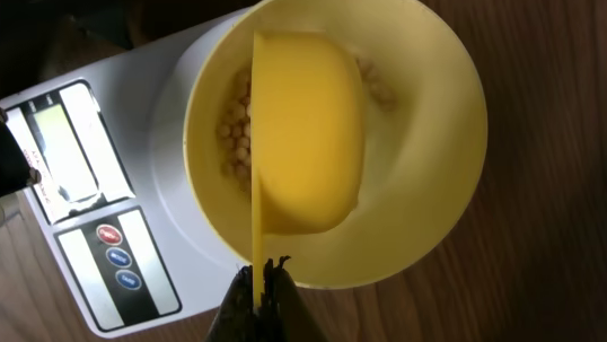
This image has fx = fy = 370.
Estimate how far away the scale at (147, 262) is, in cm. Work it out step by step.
Physical size ~ 15.3 cm
Opposite edges: (117, 55), (205, 310)
Apparent size = sqrt((205 - 117)**2 + (310 - 55)**2) = 270 px
Depth = focal length * physical size / apparent size = 370 * 15.3 / 270 = 21.0 cm
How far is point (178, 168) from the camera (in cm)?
18.8
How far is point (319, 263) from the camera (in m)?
0.165
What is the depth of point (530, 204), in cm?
24.2
